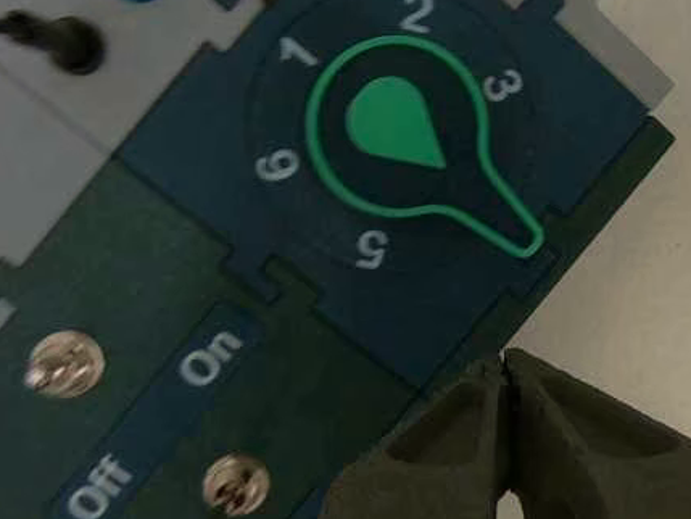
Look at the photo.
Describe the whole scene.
A dark blue and green panel lies at an angle on a pale surface, with a numbered dial outlined in bright green and a strip marked On and Off between shiny round fittings. Part of a grey panel with a black peg is at the upper left, and dark gripper fingers reach in from the bottom right.
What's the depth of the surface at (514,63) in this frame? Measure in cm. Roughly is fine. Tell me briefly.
Close to 18 cm.
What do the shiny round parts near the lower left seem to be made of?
Copper-colored metal
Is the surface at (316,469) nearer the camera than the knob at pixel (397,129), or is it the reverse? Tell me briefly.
The knob at pixel (397,129) is closest.
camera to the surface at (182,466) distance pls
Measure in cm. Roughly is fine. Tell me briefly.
It's about 19 cm away.
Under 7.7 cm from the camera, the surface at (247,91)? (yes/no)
No.
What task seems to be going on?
Possibly operating the panel's controls
